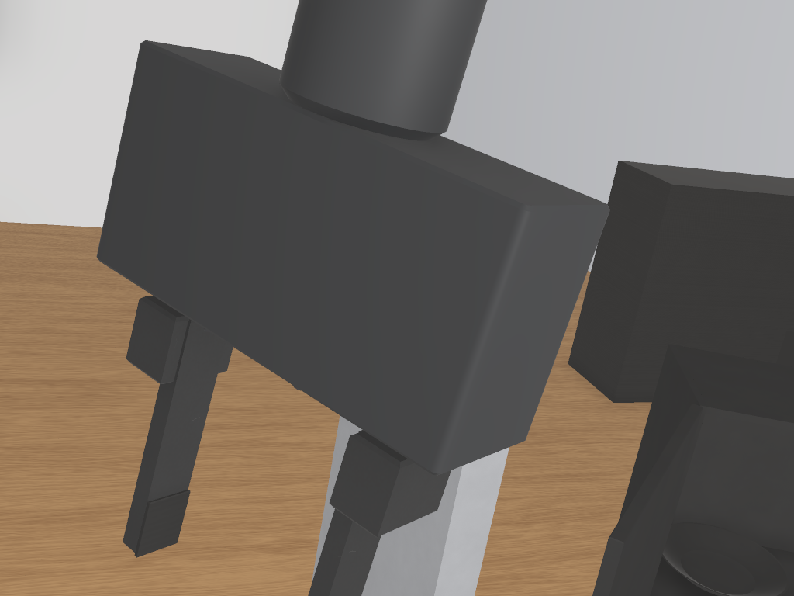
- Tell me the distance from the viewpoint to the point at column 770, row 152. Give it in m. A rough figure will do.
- 4.1 m.
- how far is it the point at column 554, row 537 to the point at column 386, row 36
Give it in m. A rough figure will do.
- 2.4 m.
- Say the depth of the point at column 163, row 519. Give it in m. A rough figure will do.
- 0.3 m.
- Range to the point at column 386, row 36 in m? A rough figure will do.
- 0.2 m.
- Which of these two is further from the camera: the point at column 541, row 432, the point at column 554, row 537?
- The point at column 541, row 432.
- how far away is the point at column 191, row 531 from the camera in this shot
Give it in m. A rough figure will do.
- 2.2 m.
